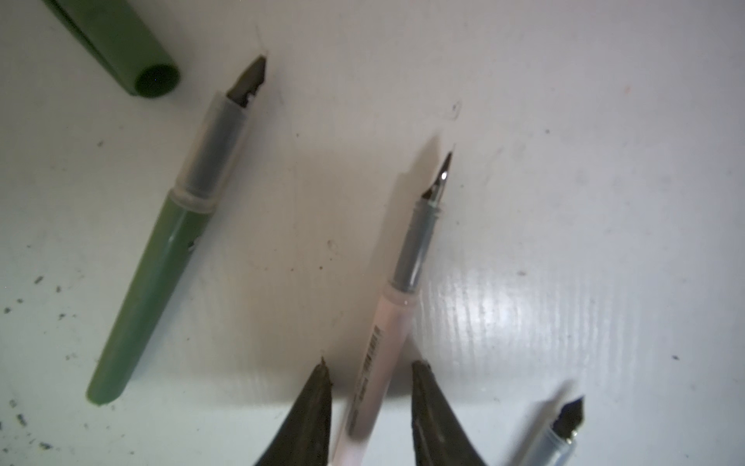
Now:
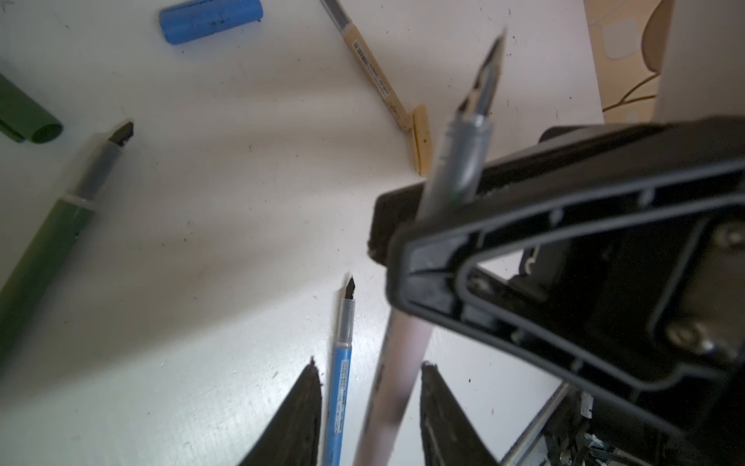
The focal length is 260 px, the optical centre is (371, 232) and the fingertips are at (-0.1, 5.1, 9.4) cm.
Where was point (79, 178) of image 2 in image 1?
[189, 163]
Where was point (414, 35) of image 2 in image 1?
out of view
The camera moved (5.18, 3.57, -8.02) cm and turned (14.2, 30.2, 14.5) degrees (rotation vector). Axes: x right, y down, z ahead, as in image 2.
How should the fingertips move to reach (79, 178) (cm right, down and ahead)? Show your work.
In image 1: (189, 163)
Lens distortion: small
With the camera's turn undone = (189, 163) rotated by (-14.2, -30.2, -14.5) degrees = (-198, 317)
Shift in x = -198 - 79 = -277 px
Pixels from centre = -198 - 371 = -569 px
Depth = (focal length * move right - pixels from centre * move ahead) / shift = (260 * 5.18 - (-569) * (-8.02)) / (-277) = (1346.8 - 4563.38) / (-277) = -3216.58 / (-277) = 11.6 cm
Right of the camera = (x - centre x) * depth / focal length = (79 - 371) * 11.6 / 260 = -13.0 cm
Down from the camera = (y - centre y) * depth / focal length = (178 - 232) * 11.6 / 260 = -2.4 cm
Offset = (right, down, depth) - fingertips = (-13.0, -2.4, 11.6) - (-0.1, 5.1, 9.4) = (-12.9, -7.5, 2.2) cm
Would the fingertips close on that exact spot? no
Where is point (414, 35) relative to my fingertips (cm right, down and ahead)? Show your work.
In image 1: out of view, so can't triangulate
Depth ~ 23.6 cm
Right of the camera ~ 3.9 cm
Down from the camera ~ -16.7 cm
Offset = (right, down, depth) - fingertips = (3.9, -16.7, 23.6) - (-0.1, 5.1, 9.4) = (4.0, -21.8, 14.2) cm
Would the fingertips close on that exact spot? no
